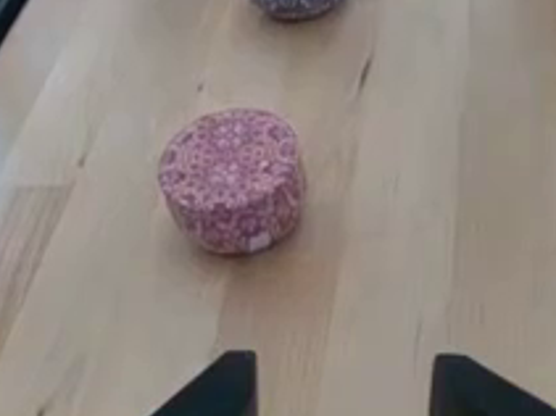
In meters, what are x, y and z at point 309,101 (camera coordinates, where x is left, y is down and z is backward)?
(-0.016, -0.055, -0.442)

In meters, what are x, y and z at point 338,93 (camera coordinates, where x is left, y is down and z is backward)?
(-0.031, -0.059, -0.443)

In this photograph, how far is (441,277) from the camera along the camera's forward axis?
35.3cm

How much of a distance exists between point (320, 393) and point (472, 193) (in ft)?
0.39

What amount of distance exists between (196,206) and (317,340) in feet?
0.24

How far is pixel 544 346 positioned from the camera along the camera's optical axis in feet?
1.06

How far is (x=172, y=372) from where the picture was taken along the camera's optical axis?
0.34 metres

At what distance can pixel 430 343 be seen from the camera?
0.33 m

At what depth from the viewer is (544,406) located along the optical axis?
87 millimetres

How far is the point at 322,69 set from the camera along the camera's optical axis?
18.05 inches

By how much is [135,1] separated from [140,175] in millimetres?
156

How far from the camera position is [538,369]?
1.040 feet

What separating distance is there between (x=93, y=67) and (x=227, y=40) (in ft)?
0.26

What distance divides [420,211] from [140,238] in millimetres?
129

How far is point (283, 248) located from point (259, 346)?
0.168 ft

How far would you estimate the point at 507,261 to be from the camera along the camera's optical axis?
35.2cm

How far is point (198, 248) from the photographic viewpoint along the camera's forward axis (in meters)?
0.39

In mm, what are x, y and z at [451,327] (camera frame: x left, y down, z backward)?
(-69, 48, -336)
